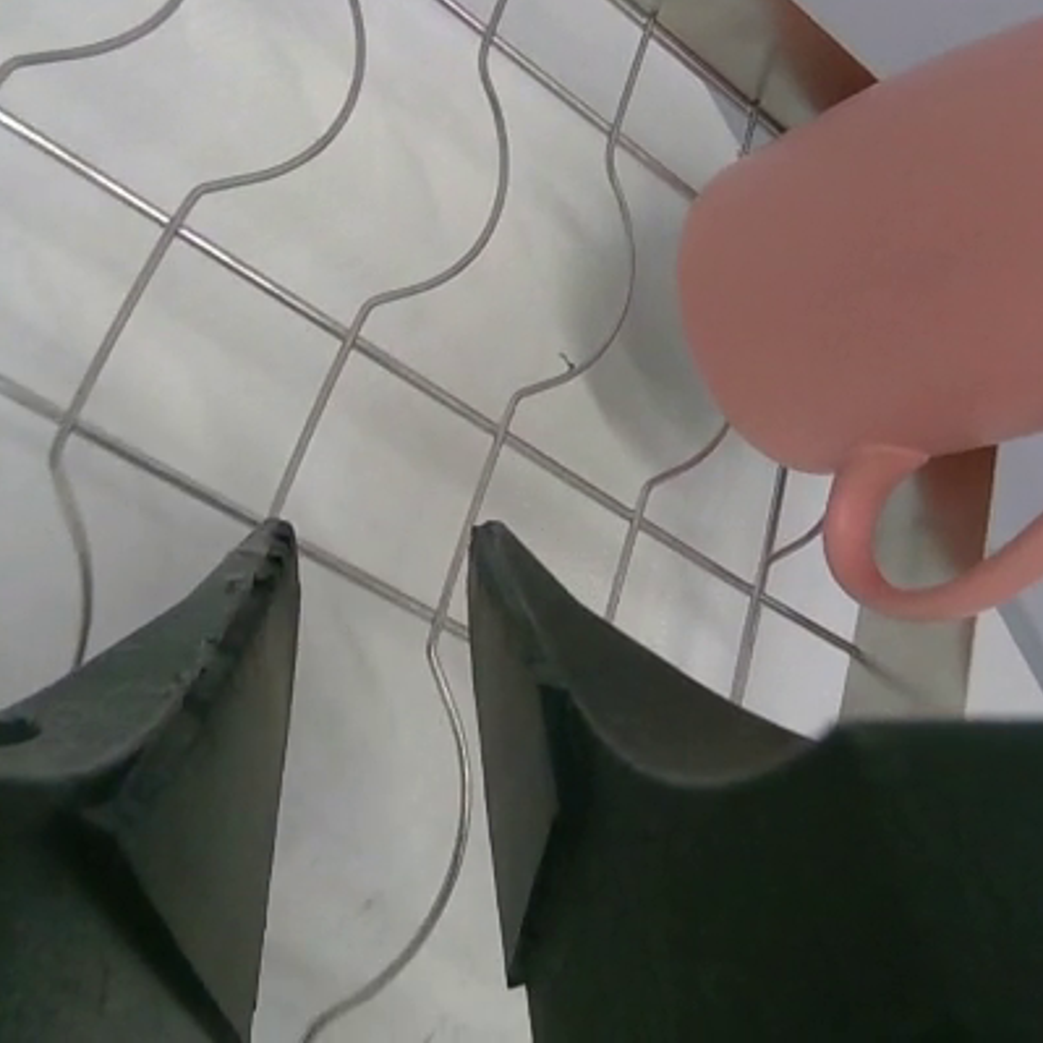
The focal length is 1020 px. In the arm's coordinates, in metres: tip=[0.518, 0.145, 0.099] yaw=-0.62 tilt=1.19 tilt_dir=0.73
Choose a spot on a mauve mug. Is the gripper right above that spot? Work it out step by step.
Mauve mug: at (973, 257)
Spot straight below the gripper: (293, 565)
Offset right in the image: about 0.100 m
Offset up in the image: about 0.053 m
Image right, in the arm's axes = (cos(yaw), sin(yaw)) = (cos(-0.62), sin(-0.62)) = (0.814, -0.581)
Image up, in the arm's axes = (-sin(yaw), cos(yaw)) = (0.581, 0.814)
Move = offset right * image right + offset up * image up = 0.100 * (0.814, -0.581) + 0.053 * (0.581, 0.814) = (0.112, -0.015) m
Target = tip + move = (0.518, 0.145) + (0.112, -0.015) = (0.630, 0.130) m
Length of the move = sqrt(0.112^2 + (-0.015)^2) = 0.113 m
Lined up (within 0.02 m)? 0.113 >= 0.02, so no
